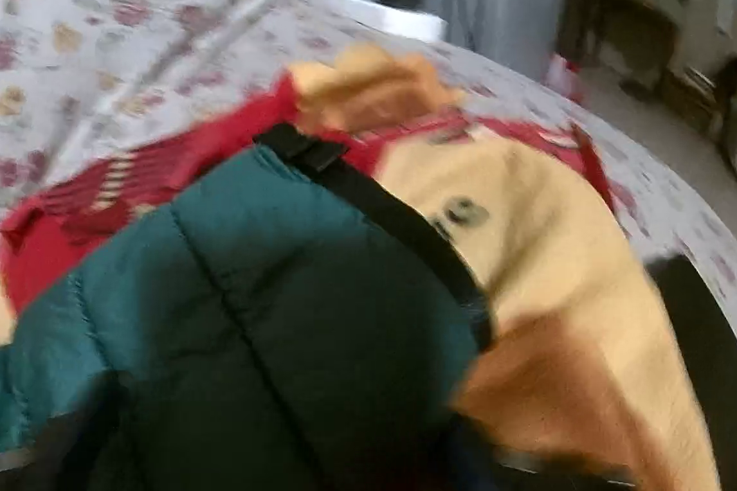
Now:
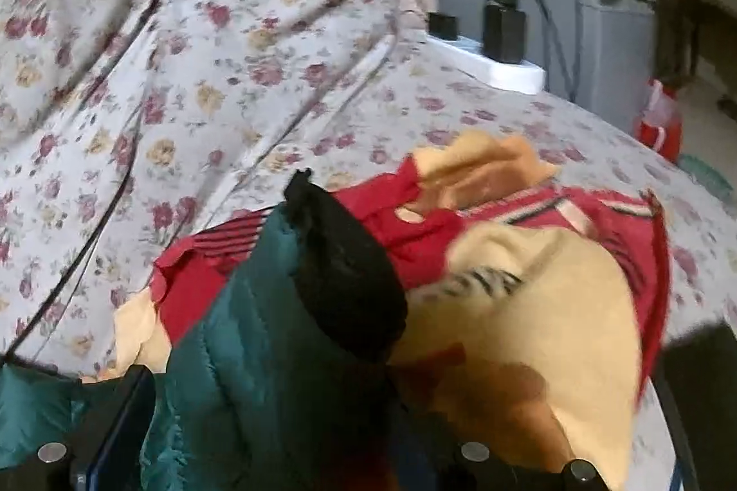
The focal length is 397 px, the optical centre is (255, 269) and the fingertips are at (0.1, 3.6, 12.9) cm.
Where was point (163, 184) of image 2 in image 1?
[10, 137]
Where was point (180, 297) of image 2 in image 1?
[26, 264]
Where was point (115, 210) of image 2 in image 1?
out of view
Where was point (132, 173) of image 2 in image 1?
out of view
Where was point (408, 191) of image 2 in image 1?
[286, 113]
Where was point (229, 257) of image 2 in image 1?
[80, 212]
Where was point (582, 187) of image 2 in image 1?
[496, 117]
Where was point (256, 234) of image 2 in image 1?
[107, 181]
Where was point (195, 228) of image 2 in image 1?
[42, 184]
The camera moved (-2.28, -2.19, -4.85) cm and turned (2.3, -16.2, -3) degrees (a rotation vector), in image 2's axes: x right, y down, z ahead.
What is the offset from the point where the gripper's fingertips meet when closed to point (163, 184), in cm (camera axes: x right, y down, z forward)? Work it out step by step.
Same point in image 1: (10, 137)
Lens distortion: too large to triangulate
Depth ~ 34.8 cm
Right of the camera ~ -8.3 cm
Down from the camera ~ -7.7 cm
From the fingertips = (right, down, depth) - fingertips = (-8.3, -7.7, 34.8) - (0.1, 3.6, 12.9) = (-8.4, -11.3, 21.9) cm
Between the fingers? no
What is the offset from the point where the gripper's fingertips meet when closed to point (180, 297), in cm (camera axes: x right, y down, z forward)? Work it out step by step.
Same point in image 1: (26, 264)
Lens distortion: too large to triangulate
Depth ~ 31.9 cm
Right of the camera = (x - centre x) * depth / focal length = (180 - 255) * 31.9 / 397 = -6.0 cm
Down from the camera = (y - centre y) * depth / focal length = (297 - 269) * 31.9 / 397 = 2.2 cm
From the fingertips = (right, down, depth) - fingertips = (-6.0, 2.2, 31.9) - (0.1, 3.6, 12.9) = (-6.1, -1.4, 19.0) cm
Between the fingers? no
